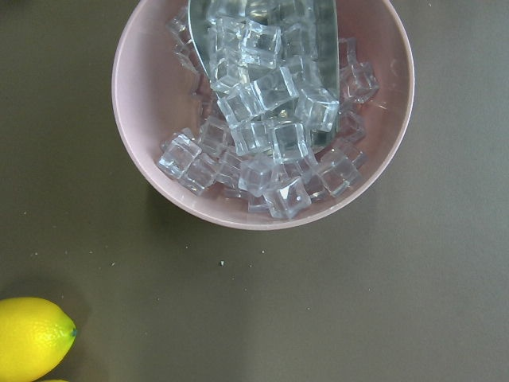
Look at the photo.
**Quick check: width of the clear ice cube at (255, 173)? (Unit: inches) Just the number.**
0.9

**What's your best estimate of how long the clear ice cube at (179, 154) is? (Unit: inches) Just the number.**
1.2

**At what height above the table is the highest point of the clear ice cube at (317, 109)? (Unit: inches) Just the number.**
3.6

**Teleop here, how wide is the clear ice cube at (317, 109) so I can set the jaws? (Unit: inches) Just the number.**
1.1

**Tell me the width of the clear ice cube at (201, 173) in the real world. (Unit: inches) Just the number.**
1.2

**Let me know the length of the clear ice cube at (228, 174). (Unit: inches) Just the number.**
1.3

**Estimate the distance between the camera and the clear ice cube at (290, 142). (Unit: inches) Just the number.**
9.8

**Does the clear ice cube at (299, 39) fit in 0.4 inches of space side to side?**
no

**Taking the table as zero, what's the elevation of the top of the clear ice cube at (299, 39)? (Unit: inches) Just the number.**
3.4

